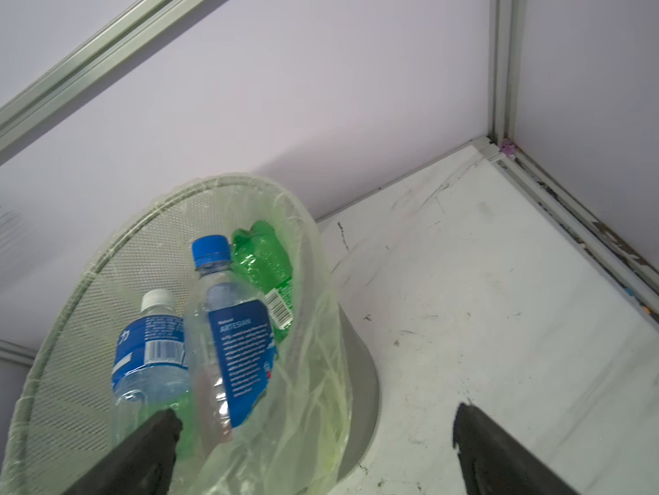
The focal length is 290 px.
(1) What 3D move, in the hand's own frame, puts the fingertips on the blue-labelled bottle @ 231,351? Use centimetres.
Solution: left by 5.8 / down by 5.9 / forward by 9.3
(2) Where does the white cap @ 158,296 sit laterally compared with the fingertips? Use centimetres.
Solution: left by 15.2
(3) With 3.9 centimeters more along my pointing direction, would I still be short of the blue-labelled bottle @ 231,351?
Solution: yes
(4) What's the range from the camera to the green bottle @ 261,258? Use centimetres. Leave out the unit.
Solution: 28.2
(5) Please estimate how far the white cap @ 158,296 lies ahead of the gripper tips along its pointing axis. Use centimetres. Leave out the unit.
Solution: 17.8
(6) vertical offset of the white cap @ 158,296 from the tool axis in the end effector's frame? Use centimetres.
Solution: down by 7.4
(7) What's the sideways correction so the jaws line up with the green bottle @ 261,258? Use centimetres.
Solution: left by 5.1
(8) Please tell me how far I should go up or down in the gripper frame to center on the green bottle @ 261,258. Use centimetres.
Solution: down by 3.9
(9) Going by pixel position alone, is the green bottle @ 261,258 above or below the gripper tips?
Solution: above
